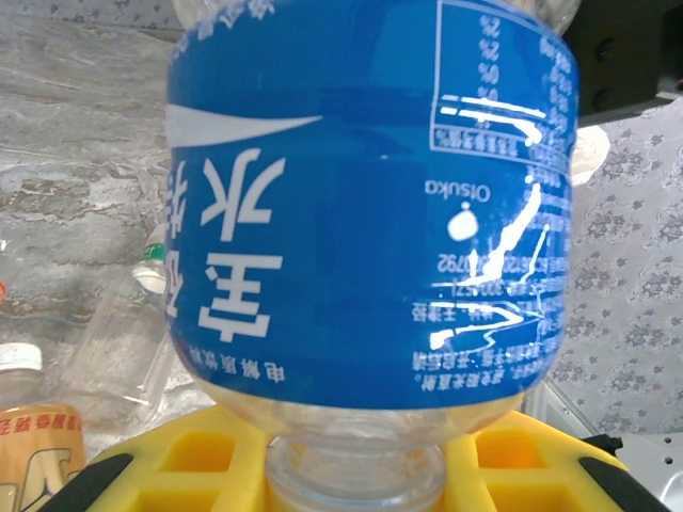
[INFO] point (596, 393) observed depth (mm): 684
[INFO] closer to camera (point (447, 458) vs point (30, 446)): point (447, 458)
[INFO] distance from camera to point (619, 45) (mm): 123
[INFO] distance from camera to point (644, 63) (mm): 117
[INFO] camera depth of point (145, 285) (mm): 340
